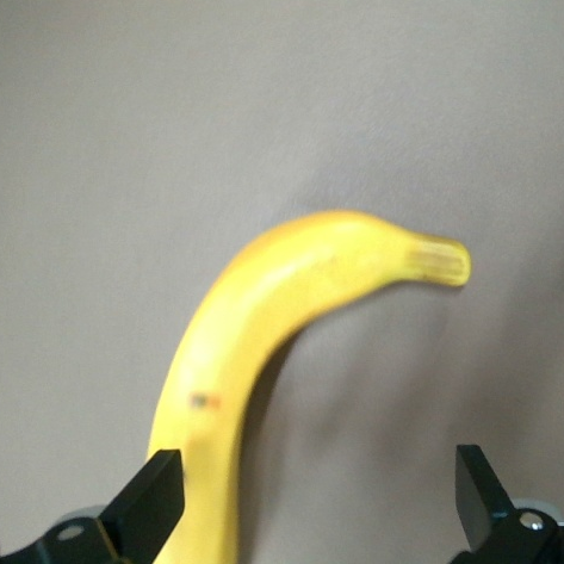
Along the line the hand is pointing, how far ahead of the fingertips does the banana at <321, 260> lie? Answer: around 0.008 m
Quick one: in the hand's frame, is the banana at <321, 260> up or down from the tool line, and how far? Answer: up 0.070 m
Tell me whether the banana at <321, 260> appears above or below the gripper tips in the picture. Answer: above
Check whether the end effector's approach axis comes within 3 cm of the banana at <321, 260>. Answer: no
